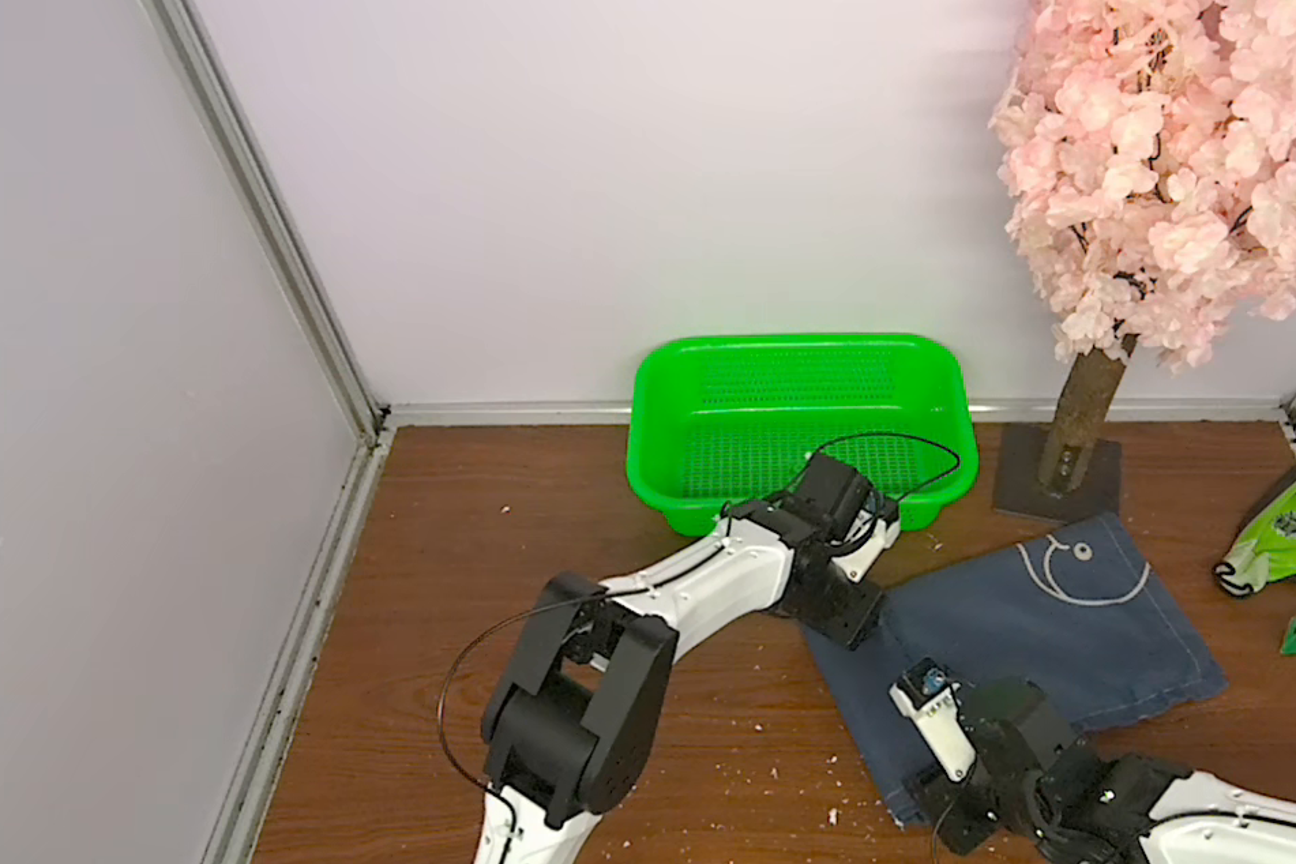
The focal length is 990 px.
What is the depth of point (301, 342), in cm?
113.2
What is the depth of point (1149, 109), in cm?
72.2
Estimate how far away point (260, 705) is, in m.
1.042
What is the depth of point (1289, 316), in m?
0.778
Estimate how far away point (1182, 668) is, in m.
0.992
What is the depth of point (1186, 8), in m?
0.718
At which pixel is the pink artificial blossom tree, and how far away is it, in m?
(1219, 27), 0.669 m
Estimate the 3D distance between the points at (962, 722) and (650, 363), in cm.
64.2
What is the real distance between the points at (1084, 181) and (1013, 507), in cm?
45.3
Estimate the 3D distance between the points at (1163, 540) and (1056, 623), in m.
0.174
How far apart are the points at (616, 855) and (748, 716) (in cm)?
18.1
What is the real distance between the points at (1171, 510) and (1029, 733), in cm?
56.4
